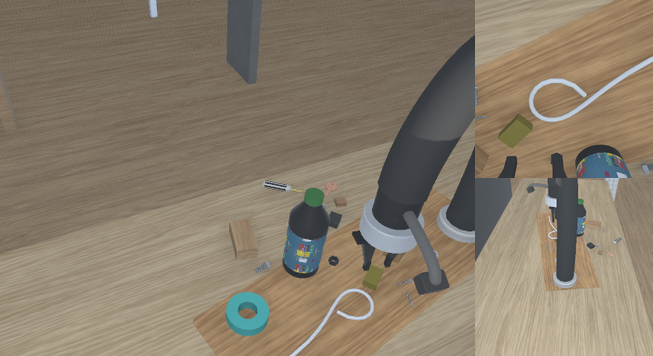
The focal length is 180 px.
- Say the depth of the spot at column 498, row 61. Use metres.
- ~0.20 m.
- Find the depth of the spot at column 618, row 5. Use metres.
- ~0.19 m.
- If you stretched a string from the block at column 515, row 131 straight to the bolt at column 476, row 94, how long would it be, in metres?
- ~0.07 m.
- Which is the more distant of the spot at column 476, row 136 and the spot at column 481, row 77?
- The spot at column 476, row 136.
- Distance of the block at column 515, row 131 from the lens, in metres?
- ~0.23 m.
